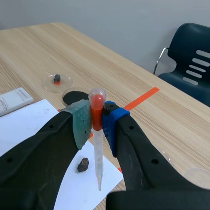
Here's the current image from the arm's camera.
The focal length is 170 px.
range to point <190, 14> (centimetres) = 101.0
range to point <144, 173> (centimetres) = 6.0
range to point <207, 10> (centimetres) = 97.6
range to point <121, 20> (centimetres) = 110.9
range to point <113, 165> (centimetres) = 36.5
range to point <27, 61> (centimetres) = 60.8
